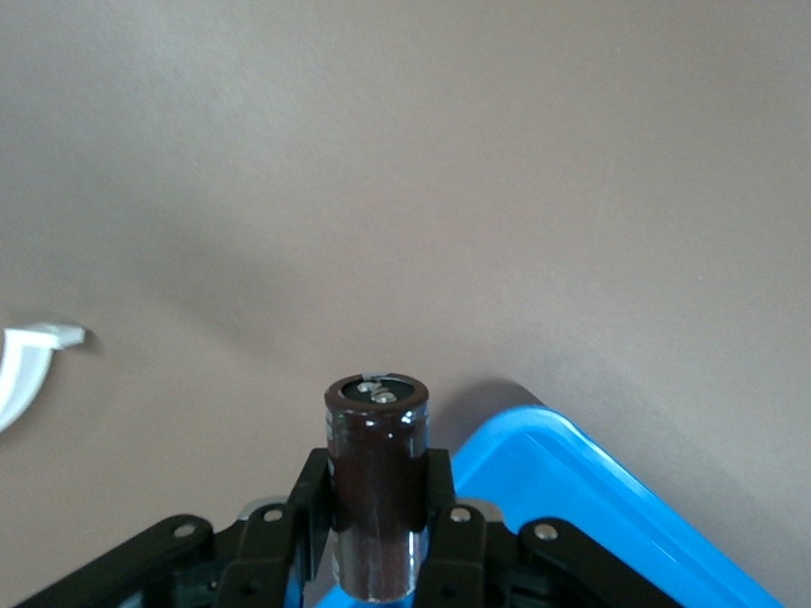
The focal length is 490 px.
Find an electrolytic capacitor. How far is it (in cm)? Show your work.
Pixel: (378, 488)
Edge pixels: (332, 490), (427, 490)
Size in pixels = 427 - 332 = 95 px
Real size: about 2.7 cm
Depth = focal length * real size / size in pixels = 490 * 2.7 / 95 = 13.9 cm
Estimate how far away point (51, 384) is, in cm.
28.4
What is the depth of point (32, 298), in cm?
27.7
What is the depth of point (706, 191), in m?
0.295
